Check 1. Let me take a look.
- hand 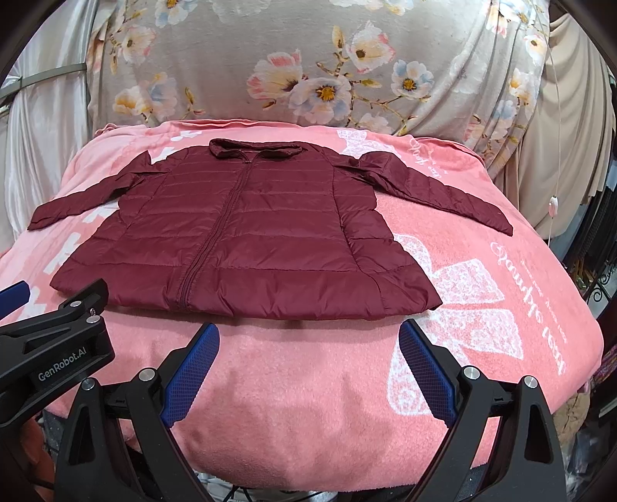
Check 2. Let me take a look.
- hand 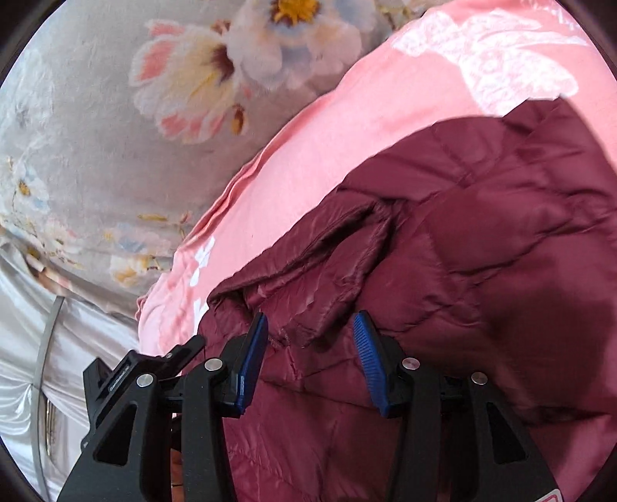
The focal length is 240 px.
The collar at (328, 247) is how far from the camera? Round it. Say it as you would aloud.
Sixteen centimetres
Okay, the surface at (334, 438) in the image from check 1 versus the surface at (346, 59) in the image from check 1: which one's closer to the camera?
The surface at (334, 438) in the image from check 1
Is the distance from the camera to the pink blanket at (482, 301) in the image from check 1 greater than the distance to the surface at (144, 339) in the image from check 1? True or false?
True
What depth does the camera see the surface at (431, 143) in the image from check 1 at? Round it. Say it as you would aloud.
Seventy-two centimetres
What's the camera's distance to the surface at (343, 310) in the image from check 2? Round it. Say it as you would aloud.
Thirteen centimetres
